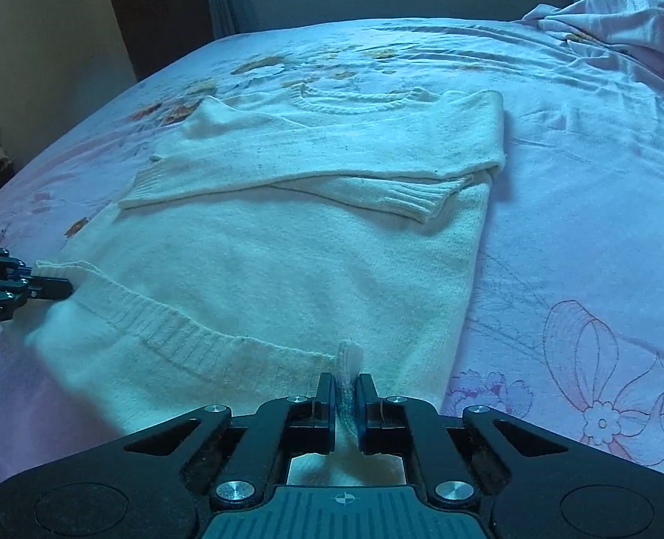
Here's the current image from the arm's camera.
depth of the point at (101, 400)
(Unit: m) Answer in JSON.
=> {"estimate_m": 0.156}
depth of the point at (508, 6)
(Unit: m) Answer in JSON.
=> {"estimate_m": 1.329}
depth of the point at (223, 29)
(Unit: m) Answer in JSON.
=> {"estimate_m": 1.741}
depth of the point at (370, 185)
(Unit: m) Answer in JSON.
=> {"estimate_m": 0.275}
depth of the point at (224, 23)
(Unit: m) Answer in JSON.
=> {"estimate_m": 1.712}
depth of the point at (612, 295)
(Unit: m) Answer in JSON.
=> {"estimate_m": 0.179}
